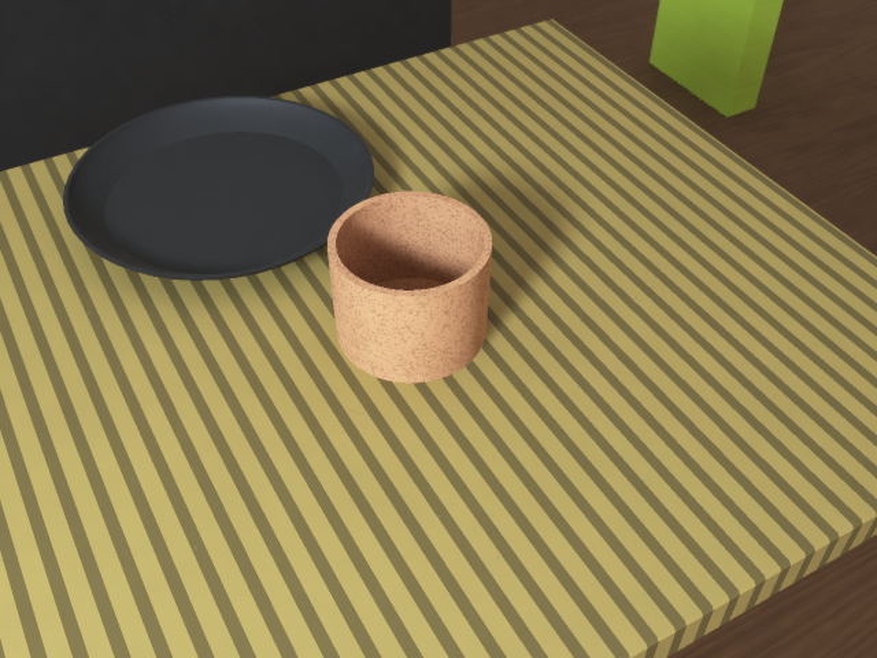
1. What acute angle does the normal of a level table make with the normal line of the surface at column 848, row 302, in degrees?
Around 0 degrees.
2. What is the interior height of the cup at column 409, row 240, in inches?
Around 2.6 inches.
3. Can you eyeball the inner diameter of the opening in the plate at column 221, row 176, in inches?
Around 8.4 inches.
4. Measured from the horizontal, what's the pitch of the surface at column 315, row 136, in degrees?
Around 34 degrees.
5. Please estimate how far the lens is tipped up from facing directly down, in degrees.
Around 46 degrees.
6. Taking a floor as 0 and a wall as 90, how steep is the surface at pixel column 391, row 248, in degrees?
Around 89 degrees.
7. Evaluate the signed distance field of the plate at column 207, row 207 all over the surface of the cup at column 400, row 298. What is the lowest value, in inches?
Around 1.3 inches.
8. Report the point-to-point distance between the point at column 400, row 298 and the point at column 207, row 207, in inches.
Around 9.1 inches.
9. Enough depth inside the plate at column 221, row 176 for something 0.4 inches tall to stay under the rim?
Yep.
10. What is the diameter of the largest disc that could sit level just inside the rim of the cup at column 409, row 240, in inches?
Around 3.4 inches.
